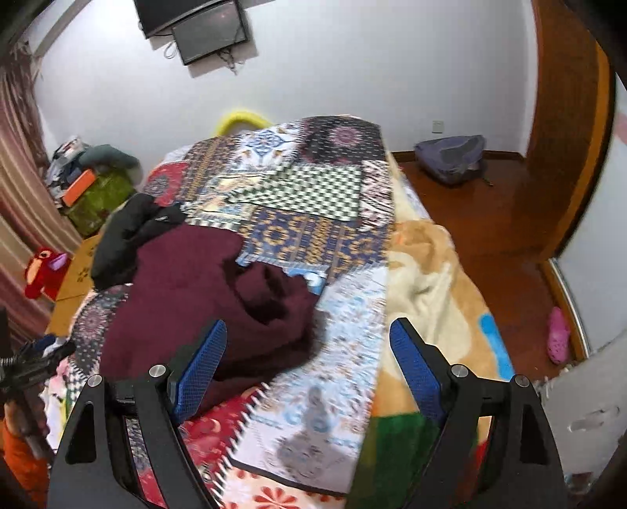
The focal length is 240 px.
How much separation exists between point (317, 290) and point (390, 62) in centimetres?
140.7

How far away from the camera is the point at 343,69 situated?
1.037 meters

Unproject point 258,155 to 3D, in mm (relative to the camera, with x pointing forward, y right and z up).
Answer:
(619, -132, 290)

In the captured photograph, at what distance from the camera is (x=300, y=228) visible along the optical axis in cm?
44.1

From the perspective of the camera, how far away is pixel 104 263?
395mm

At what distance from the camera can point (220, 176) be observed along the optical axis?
1.974ft

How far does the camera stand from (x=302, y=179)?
56.0 centimetres

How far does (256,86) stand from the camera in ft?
3.669

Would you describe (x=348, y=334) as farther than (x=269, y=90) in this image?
No

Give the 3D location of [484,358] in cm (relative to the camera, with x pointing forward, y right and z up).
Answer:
(20.3, 20.5, -11.2)

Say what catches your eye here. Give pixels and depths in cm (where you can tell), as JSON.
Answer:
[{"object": "maroon garment", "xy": [204, 290]}, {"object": "grey bag", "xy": [451, 157], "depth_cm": 110.3}, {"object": "bedspread", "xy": [314, 219], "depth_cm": 45.8}, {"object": "beige blanket", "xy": [431, 282], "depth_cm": 29.0}, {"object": "pink slipper", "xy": [559, 333]}]

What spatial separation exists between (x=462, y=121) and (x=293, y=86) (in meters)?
1.148

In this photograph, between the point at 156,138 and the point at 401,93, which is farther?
the point at 156,138

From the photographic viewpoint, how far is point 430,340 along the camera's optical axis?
0.229 metres

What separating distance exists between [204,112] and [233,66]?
357 mm

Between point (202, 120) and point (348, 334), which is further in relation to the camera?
point (202, 120)

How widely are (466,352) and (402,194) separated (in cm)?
38.8

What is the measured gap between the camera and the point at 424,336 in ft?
0.765
